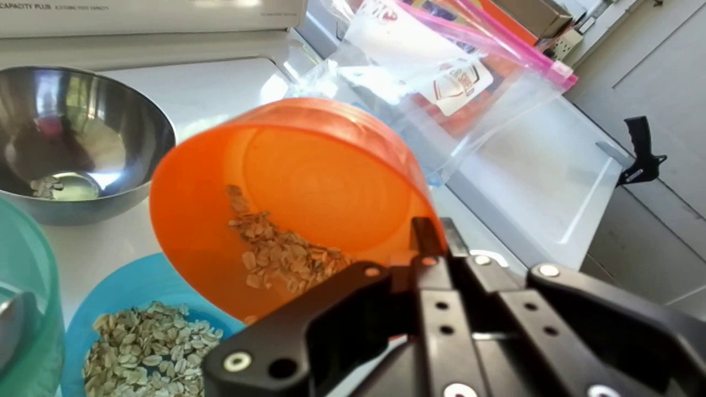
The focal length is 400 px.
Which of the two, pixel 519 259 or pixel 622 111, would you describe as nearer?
pixel 519 259

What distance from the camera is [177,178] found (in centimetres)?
15.6

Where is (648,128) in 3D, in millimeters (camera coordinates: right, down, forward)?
(642, -157, 889)

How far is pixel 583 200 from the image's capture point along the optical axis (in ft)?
2.372

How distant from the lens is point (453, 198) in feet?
1.752

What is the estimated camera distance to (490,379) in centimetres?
8.1

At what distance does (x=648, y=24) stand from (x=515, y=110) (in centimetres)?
106.9

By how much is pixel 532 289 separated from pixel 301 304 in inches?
2.47

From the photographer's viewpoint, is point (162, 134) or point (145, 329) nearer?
point (145, 329)

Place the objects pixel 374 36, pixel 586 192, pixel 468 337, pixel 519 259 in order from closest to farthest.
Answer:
pixel 468 337 < pixel 374 36 < pixel 519 259 < pixel 586 192

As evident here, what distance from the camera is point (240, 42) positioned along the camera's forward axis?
51.9 cm

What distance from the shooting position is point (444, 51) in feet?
1.036

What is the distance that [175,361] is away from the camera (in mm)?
248

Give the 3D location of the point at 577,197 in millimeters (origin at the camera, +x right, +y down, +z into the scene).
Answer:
(396, -6, 723)

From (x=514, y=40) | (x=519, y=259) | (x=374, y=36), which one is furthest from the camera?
(x=519, y=259)

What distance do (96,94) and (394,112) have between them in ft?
0.736

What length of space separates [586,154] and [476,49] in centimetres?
71.3

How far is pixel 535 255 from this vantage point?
55.0 cm

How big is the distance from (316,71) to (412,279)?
35.8 cm

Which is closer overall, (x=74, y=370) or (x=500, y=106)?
(x=74, y=370)

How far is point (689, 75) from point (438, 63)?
1111 millimetres

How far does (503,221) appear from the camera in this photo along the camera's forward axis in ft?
1.857

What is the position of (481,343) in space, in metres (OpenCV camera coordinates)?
(0.029, 0.033, 0.092)
